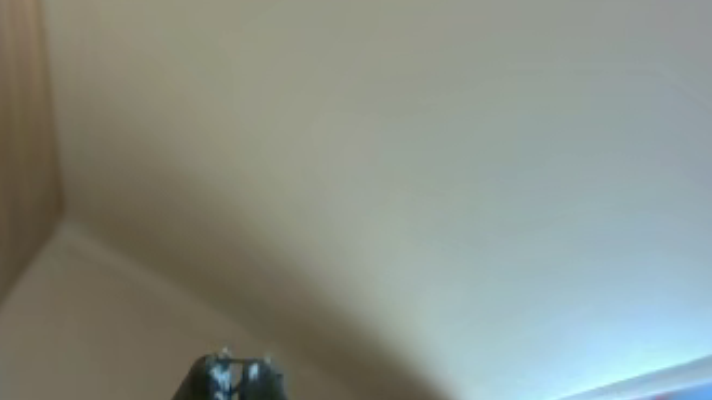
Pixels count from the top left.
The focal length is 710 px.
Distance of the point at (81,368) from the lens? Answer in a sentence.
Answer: The distance between the lens and the point at (81,368) is 100.6 cm.
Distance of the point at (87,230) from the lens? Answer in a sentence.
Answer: The distance between the lens and the point at (87,230) is 107.8 cm.
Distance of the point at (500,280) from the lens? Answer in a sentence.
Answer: The distance between the lens and the point at (500,280) is 75.7 cm.
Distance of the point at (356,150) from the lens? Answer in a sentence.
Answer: The distance between the lens and the point at (356,150) is 66.8 cm.
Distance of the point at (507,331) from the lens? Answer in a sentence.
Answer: The distance between the lens and the point at (507,331) is 83.8 cm.
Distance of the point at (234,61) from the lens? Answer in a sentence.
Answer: The distance between the lens and the point at (234,61) is 62.1 cm.
